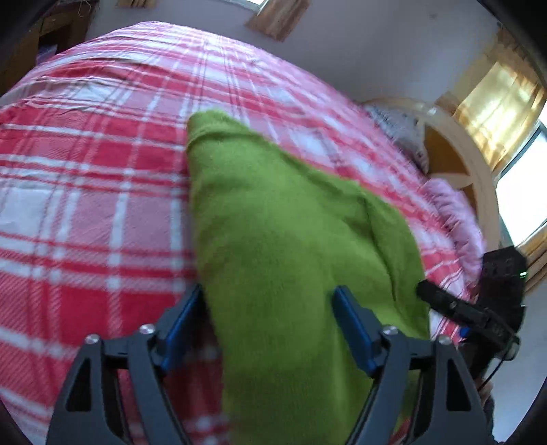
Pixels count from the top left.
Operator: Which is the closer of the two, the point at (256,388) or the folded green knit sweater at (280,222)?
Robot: The point at (256,388).
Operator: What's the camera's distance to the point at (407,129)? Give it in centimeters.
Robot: Approx. 104.3 centimeters.
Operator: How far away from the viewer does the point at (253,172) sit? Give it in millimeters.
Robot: Approx. 129 millimeters.
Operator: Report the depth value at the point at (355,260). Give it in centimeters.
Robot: Approx. 14.2 centimeters.
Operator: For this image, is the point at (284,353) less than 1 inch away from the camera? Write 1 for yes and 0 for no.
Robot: 0
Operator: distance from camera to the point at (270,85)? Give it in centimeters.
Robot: Approx. 39.2 centimeters.
